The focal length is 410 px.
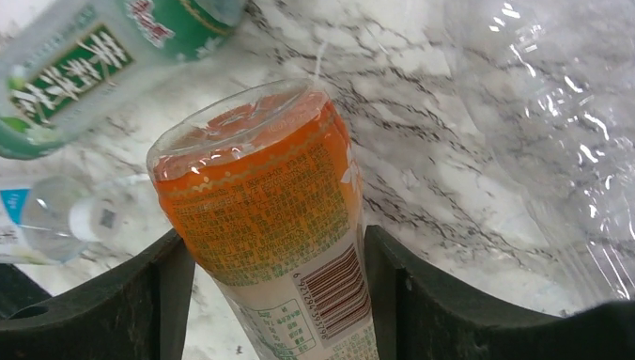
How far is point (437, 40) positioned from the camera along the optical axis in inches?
7.86

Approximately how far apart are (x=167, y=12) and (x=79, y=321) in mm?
147

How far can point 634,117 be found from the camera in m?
0.18

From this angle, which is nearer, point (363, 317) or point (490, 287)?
point (363, 317)

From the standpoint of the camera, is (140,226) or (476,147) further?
(140,226)

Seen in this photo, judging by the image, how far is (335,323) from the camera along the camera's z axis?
13.2 cm

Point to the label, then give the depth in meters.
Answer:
(274, 206), 0.107 meters

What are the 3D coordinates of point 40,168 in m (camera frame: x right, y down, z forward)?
(-0.219, -0.009, 0.309)

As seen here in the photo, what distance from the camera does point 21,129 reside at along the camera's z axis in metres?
0.22

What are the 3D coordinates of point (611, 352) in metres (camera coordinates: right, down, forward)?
(0.027, 0.016, 0.039)

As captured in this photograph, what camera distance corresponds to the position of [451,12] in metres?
0.19

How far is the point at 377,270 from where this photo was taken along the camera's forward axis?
12.8 centimetres

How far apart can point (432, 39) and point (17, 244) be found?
277mm

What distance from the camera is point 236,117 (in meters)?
0.12

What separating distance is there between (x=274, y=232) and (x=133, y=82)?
14.2cm

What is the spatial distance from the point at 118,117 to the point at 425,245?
21.5 cm

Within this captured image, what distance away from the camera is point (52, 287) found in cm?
34.9

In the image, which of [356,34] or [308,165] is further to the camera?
[356,34]
